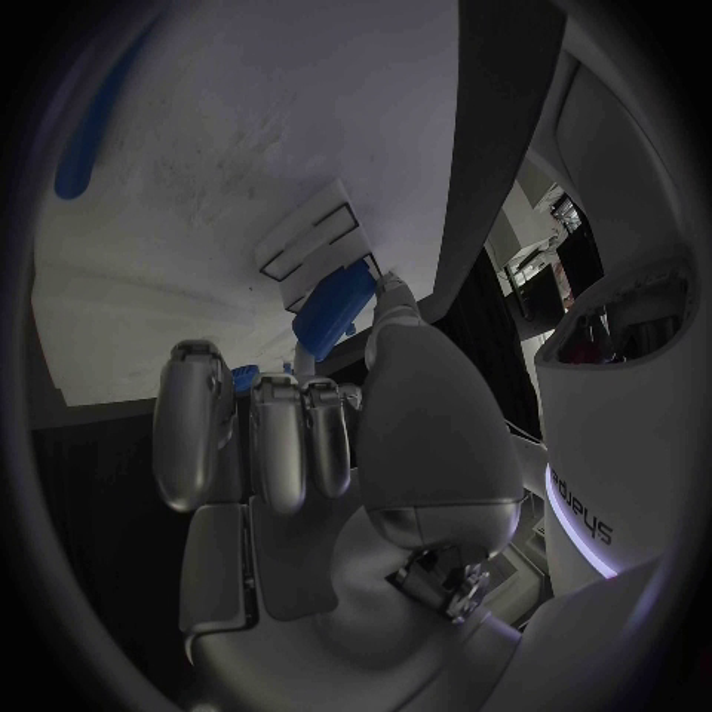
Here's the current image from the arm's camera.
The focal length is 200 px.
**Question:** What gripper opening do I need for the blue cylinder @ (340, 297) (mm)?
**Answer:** approximately 29 mm

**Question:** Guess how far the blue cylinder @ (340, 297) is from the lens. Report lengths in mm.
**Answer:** approximately 120 mm

